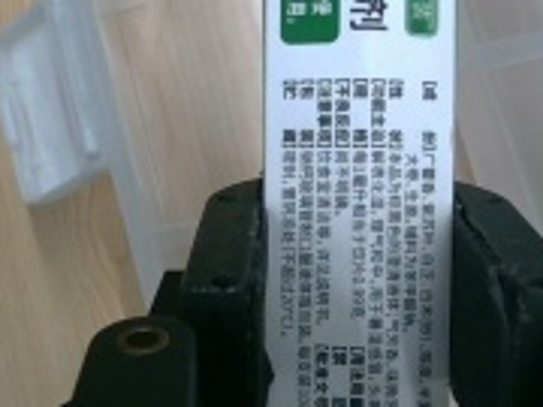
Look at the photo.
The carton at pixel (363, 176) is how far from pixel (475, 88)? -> They're about 0.256 meters apart.
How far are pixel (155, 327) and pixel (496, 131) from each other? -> They're about 0.285 meters apart.
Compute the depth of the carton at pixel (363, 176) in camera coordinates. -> 0.094 meters or so.
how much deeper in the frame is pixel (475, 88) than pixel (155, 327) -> by 0.253 meters
